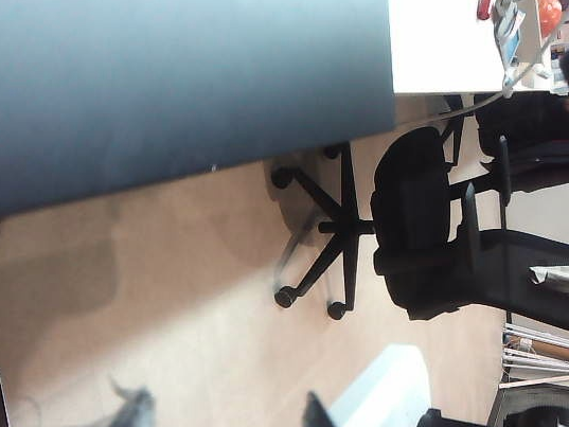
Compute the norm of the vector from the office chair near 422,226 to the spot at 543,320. 0.39 meters
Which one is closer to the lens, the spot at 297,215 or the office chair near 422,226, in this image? the office chair near 422,226
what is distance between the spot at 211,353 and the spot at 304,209 0.65 meters
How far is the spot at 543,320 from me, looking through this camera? 1.26 meters
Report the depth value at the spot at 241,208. 1.44 meters
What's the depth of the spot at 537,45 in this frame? 0.82 meters
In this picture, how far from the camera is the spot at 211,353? 1.31 meters
